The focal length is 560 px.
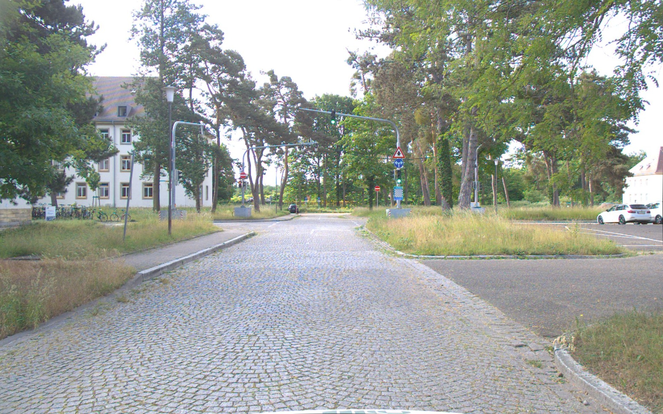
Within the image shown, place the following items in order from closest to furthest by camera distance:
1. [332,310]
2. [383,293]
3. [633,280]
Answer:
[332,310], [383,293], [633,280]

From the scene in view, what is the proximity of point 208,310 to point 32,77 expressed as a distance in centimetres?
497

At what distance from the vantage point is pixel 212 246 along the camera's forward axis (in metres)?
19.3

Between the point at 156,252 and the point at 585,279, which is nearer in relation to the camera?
the point at 585,279

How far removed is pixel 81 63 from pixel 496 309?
764cm

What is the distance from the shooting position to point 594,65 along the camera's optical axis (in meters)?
6.87

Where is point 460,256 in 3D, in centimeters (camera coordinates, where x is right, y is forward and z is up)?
(358, 1621, -146)

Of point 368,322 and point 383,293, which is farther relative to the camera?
point 383,293

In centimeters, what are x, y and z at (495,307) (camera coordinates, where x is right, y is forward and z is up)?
(246, 862, -153)

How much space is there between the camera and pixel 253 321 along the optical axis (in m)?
7.17

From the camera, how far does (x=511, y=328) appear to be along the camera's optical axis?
23.5ft

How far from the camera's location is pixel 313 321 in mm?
7279

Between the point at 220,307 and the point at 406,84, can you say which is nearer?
the point at 220,307

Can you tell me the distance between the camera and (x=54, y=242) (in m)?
14.8

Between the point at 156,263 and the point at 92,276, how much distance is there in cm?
396

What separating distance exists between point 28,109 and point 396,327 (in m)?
7.00

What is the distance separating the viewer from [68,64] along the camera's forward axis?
9.03m

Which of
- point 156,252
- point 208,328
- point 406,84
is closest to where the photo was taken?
point 208,328

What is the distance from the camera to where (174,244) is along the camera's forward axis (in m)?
19.6

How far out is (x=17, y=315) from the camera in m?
7.28

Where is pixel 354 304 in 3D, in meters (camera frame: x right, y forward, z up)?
(0.27, 8.52, -1.47)

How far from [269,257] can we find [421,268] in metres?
4.47

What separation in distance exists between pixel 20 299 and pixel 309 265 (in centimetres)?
686
